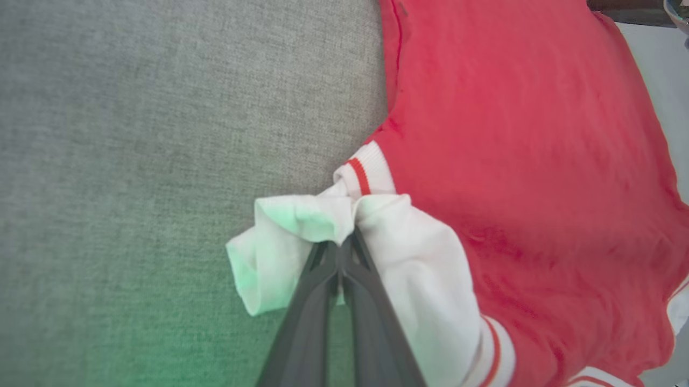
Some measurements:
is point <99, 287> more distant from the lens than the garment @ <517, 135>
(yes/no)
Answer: no
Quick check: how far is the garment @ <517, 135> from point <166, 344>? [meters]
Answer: Just about 0.19 m.
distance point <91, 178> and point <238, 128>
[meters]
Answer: Roughly 0.05 m.
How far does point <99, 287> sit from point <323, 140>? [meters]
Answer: I'd say 0.09 m.
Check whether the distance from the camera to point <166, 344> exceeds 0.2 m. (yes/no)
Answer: no
